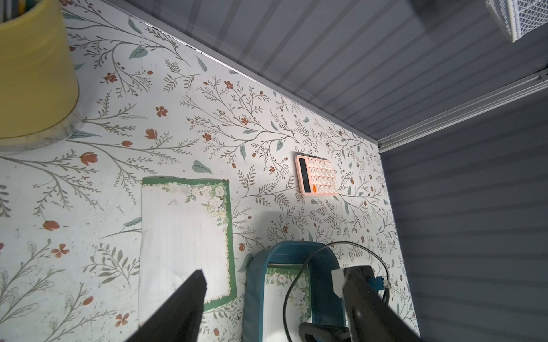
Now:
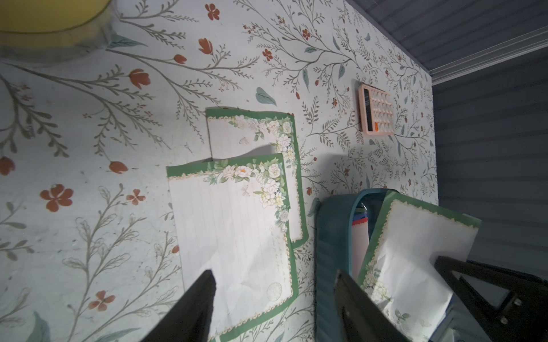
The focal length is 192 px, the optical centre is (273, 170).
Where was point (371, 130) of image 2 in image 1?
[308, 191]
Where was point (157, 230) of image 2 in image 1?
[72, 281]
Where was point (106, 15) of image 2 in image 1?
[68, 120]
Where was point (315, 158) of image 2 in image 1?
[250, 217]
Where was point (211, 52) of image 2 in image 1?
[155, 138]
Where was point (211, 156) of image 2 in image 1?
[140, 215]
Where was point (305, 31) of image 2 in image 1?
[244, 119]
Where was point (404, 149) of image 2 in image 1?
[353, 207]
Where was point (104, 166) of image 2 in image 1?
[38, 224]
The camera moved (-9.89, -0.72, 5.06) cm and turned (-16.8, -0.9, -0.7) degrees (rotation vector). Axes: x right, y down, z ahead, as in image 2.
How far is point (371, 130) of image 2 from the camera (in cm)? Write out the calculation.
Same point in image 1: (308, 191)
Lens distortion: small
With the camera's turn undone = (308, 191) rotated by (16.8, 0.9, 0.7) degrees = (312, 135)
Shift in x = 312 - 371 = -59 px
Pixels from centre = 312 - 273 = 39 px
Depth = (focal length * move right - pixels from centre * move ahead) / shift = (192 * (-9.89) - 39 * 5.06) / (-59) = (-1898.88 - 197.34) / (-59) = -2096.22 / (-59) = 35.5 cm
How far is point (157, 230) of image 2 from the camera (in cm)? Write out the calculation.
Same point in image 1: (72, 281)
Lens distortion: small, but non-square pixels can throw off triangulation
Depth by eye ≈ 16.8 cm
